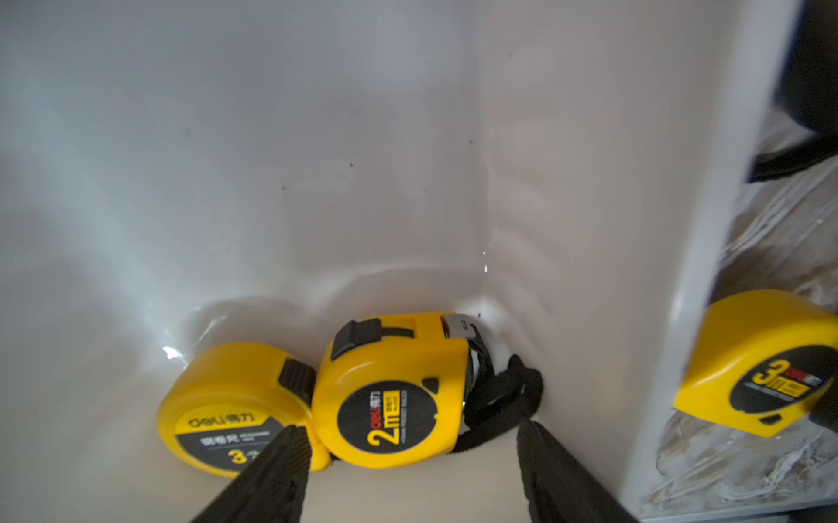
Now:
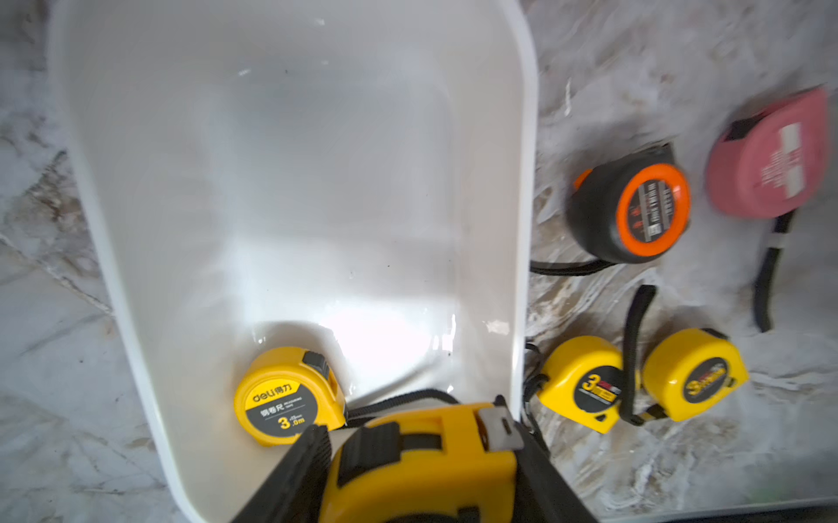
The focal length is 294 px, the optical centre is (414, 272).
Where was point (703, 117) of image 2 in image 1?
out of view
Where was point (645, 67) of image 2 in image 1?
out of view
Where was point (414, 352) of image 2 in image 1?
hidden
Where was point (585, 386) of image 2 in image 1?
[758, 378]
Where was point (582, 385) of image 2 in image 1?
[752, 377]
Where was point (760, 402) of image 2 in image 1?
out of view
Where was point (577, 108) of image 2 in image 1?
out of view
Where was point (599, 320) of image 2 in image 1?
[777, 258]
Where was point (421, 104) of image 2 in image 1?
out of view
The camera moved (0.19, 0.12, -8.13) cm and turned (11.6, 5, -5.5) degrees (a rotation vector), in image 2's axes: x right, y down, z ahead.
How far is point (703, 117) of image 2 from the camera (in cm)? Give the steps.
In image 1: out of view, so can't triangulate
Depth ≈ 18.0 cm
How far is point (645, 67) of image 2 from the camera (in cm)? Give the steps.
In image 1: out of view, so can't triangulate
Depth ≈ 17.0 cm
